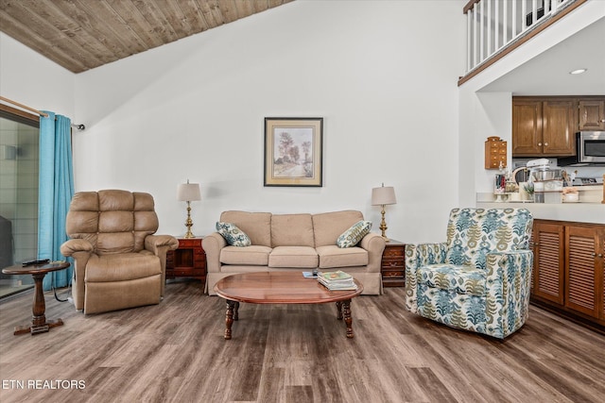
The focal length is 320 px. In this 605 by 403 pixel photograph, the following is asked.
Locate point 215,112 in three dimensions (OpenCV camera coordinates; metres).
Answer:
(-1.21, -1.23, 4.46)

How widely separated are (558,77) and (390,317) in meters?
3.26

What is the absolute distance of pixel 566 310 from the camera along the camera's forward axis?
2.79 metres

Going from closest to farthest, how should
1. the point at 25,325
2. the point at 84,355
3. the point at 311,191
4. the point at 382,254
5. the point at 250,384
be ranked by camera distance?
the point at 250,384, the point at 84,355, the point at 25,325, the point at 382,254, the point at 311,191

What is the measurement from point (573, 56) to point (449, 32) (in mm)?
1854

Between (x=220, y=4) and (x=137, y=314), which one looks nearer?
(x=137, y=314)

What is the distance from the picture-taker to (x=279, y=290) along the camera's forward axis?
239cm

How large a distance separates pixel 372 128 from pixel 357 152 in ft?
1.29

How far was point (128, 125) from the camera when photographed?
445 cm

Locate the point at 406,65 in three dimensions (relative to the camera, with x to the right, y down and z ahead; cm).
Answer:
(145, -190, 448)

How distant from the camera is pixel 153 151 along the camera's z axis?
4465 millimetres

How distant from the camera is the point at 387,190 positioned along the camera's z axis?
13.3ft

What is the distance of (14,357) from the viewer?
2104 mm

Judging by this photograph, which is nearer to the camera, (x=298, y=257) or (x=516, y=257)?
(x=516, y=257)

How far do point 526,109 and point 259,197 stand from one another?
12.4 ft

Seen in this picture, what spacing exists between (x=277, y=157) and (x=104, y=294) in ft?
8.43

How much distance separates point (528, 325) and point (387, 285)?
146 cm

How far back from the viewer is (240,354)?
216 centimetres

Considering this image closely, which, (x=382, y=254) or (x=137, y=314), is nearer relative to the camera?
(x=137, y=314)

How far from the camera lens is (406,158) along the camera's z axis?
4.49 metres

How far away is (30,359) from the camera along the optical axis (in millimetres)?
2080

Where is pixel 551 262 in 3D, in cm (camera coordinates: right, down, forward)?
(228, 56, 295)

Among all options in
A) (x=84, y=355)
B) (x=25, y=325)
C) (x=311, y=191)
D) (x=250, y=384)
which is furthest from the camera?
(x=311, y=191)
